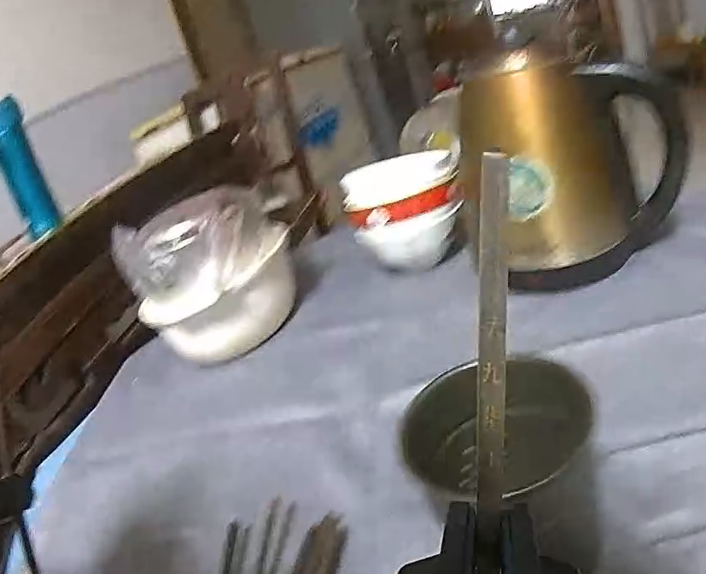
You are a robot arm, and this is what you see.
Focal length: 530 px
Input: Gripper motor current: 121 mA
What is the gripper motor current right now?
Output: The gripper motor current is 121 mA.
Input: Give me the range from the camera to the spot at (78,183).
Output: 5.8 feet
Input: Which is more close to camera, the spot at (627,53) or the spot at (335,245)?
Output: The spot at (335,245)
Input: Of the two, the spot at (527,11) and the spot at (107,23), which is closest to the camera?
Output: The spot at (107,23)
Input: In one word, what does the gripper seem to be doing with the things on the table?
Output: Tidying
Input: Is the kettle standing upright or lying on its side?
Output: The kettle is standing upright.
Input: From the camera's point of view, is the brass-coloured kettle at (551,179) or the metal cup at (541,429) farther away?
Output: The brass-coloured kettle
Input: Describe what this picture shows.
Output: A gripper holds a chopstick with gold writing above a table with a grey cloth, where there are a dark cup, more sticks, white bowls and a gold kettle with a black handle.
